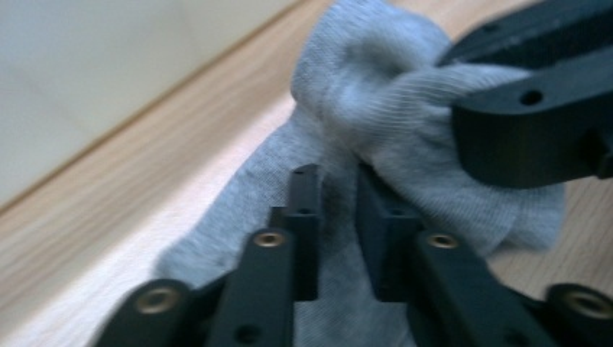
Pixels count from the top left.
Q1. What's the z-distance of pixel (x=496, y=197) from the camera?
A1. 7.2 cm, roughly.

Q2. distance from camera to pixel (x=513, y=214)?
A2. Looks like 7.3 cm.

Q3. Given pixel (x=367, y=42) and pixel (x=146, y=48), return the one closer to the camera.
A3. Pixel (x=367, y=42), I think.

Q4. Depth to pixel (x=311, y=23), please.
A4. It's roughly 16.9 cm from the lens.

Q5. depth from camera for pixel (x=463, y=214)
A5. Its depth is about 7.1 cm.

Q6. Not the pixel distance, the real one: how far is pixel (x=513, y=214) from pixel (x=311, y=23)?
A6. Roughly 14.0 cm in a straight line.

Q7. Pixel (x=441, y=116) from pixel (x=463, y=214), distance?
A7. Straight line: 2.4 cm.

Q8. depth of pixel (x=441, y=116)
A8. Estimated at 6.2 cm.

